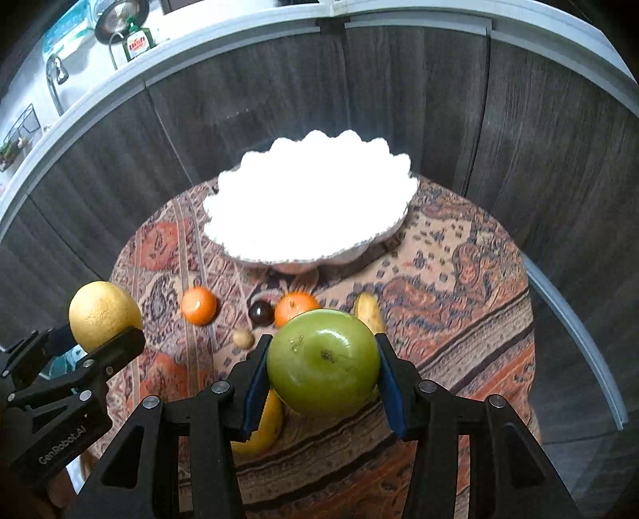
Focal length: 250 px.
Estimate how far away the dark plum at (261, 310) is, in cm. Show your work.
Actual span ≈ 2.9 cm
Edge pixels: (261, 299), (261, 326)
Span in the image = 326 - 299 = 27 px
Distance from the camera = focal length × actual span / span in the image = 250 × 2.9 / 27 = 26.9 cm
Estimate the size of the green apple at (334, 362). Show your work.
Actual span ≈ 4.4 cm
Edge pixels: (266, 362), (380, 362)
Span in the image = 380 - 266 = 114 px
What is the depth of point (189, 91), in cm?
34.2
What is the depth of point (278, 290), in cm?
28.5
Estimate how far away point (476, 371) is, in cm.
19.4
